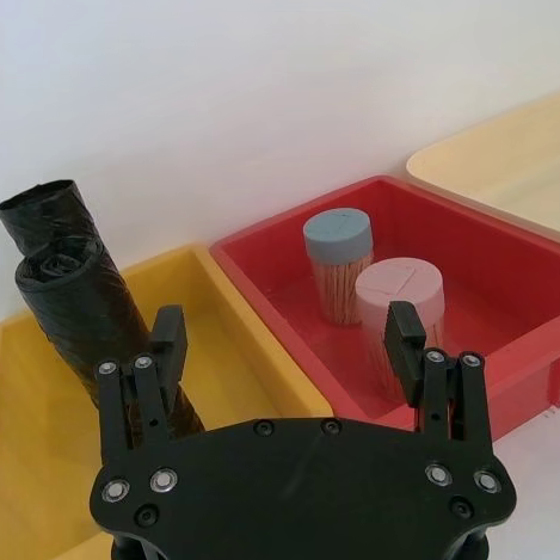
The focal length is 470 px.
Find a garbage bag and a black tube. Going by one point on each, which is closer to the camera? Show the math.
Garbage bag: at (81, 311), depth ≈ 20.7 cm
Black tube: at (40, 215), depth ≈ 28.0 cm
Depths: 20.7 < 28.0
Closer: garbage bag
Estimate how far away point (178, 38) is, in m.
0.344
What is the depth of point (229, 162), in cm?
39.6
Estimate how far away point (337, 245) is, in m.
0.343
